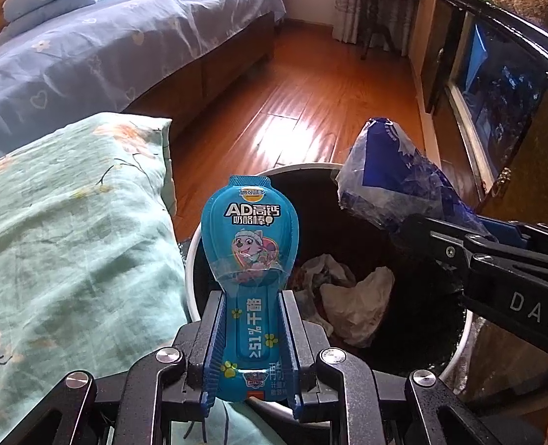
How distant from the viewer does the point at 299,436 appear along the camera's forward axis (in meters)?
0.14

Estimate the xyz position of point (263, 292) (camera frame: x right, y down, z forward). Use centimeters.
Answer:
(-0.4, 2.8, 12.0)

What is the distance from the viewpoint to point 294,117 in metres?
1.16

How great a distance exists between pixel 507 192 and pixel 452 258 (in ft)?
1.34

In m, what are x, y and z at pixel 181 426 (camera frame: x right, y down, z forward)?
(-0.039, 0.090, 0.107)

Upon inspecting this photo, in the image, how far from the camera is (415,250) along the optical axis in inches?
5.55

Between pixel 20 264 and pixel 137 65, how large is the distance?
0.64 m

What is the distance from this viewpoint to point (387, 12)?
165.5 cm

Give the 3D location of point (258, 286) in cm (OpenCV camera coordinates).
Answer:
(-0.6, 2.6, 12.1)

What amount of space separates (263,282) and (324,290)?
18.2 cm

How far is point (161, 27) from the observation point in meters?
0.64

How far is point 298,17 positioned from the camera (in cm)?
203.9

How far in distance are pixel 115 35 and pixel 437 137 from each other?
970 millimetres

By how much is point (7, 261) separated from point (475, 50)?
1.06 meters

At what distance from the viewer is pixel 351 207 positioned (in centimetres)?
16.8

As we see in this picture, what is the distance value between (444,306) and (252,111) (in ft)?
3.68

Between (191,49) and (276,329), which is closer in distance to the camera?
(276,329)

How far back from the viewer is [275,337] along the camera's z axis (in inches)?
4.39

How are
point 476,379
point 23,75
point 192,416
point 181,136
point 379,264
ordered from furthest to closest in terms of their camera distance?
point 181,136 > point 23,75 > point 476,379 > point 379,264 > point 192,416

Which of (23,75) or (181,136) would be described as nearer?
(23,75)

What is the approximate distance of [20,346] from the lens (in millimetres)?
119

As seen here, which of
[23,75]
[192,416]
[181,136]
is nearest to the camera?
[192,416]

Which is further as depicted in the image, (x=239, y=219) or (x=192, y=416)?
(x=239, y=219)
